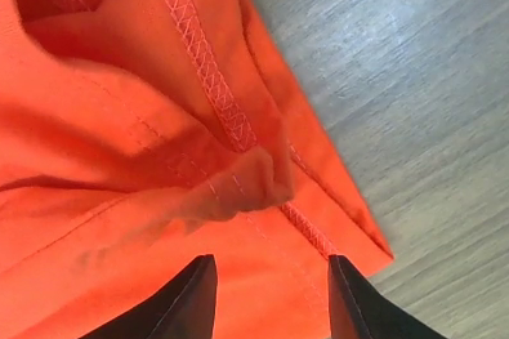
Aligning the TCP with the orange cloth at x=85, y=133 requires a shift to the left.
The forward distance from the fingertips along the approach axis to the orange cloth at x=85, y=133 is 0.027 meters.
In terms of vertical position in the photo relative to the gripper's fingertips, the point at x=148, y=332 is further down.
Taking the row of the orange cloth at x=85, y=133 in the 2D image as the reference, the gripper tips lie below it.
